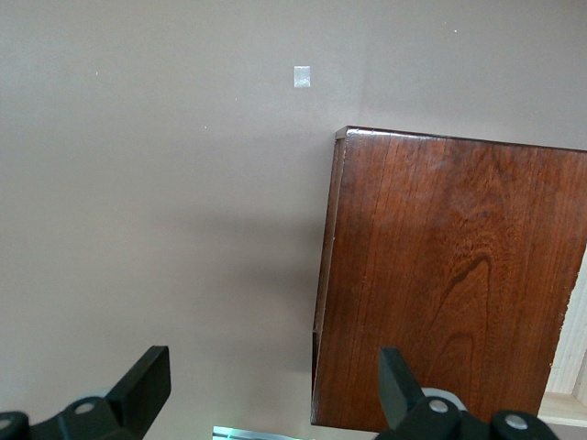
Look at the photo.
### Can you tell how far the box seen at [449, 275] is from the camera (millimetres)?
Approximately 370 mm.

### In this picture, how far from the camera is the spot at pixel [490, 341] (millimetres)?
Approximately 385 mm.

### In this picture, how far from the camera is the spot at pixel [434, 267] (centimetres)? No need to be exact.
Approximately 37 cm.

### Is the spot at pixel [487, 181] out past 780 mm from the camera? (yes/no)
No.

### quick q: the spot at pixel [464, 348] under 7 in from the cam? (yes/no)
No.

